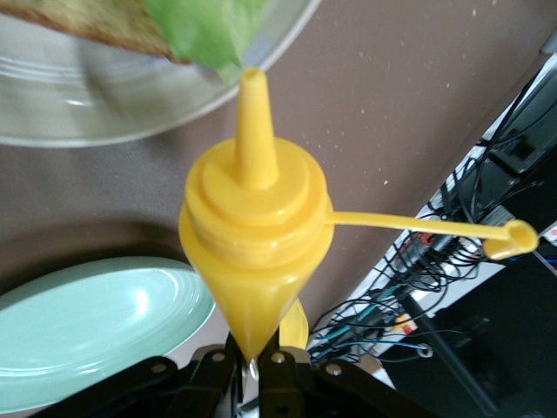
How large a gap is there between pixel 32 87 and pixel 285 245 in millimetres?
122

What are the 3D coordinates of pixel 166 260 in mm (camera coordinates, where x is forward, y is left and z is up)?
(249, 84, -37)

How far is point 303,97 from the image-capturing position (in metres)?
0.231

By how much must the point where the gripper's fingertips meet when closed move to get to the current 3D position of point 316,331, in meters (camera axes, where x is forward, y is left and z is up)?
(0.627, -0.095, -0.225)

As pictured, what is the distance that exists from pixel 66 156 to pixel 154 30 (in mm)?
87

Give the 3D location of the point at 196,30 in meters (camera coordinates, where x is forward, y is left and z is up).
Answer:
(0.131, 0.033, 0.071)

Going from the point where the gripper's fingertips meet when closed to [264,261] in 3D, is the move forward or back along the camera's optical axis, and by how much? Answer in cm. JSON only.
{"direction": "back", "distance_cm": 6.3}

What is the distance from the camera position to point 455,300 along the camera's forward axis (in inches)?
30.40

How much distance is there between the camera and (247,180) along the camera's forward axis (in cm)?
9.9

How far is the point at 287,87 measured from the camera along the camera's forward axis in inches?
8.56

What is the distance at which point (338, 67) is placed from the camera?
227 millimetres

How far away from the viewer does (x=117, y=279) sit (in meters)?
0.257

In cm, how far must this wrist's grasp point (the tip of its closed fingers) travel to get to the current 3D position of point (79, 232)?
13.6

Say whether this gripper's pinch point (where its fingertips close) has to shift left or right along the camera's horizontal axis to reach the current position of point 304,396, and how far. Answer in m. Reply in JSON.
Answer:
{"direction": "right", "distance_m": 0.018}

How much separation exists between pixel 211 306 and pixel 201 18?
26.1 centimetres

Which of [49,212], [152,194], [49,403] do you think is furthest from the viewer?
[49,403]

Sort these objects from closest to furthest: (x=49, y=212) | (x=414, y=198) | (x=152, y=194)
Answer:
(x=49, y=212) < (x=152, y=194) < (x=414, y=198)

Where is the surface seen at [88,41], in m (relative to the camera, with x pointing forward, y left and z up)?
(0.138, 0.079, 0.070)

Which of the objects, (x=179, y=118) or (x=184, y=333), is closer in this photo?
(x=179, y=118)

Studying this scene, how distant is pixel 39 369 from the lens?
0.967 feet

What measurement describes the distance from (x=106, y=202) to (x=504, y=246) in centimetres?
21.4

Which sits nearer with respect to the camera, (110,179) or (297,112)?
(110,179)

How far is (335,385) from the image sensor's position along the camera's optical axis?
0.102 m

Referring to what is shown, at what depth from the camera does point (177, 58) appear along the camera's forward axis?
147 millimetres

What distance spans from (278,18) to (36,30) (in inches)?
3.85

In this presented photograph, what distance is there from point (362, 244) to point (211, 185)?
0.435 metres

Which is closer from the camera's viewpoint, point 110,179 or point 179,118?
point 179,118
